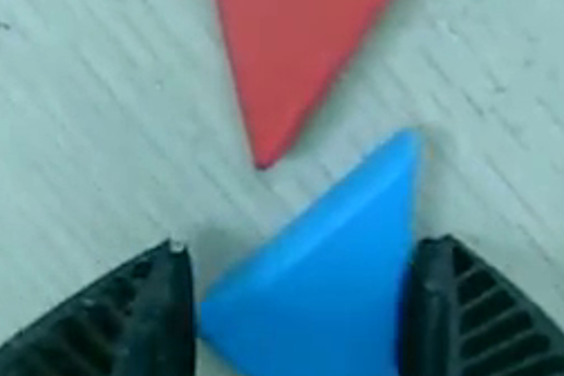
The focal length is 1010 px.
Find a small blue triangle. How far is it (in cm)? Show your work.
Position in the image: (318, 341)
Edge pixels: (203, 297), (400, 313)
Span in pixels = √((400 - 203)² + (313 - 297)²) = 198 px
Real span ≈ 2.3 cm
Distance = focal length × real span / span in pixels = 1010 × 2.3 / 198 = 11.7 cm
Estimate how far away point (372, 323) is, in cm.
11.8
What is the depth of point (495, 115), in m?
0.117
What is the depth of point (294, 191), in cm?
12.1
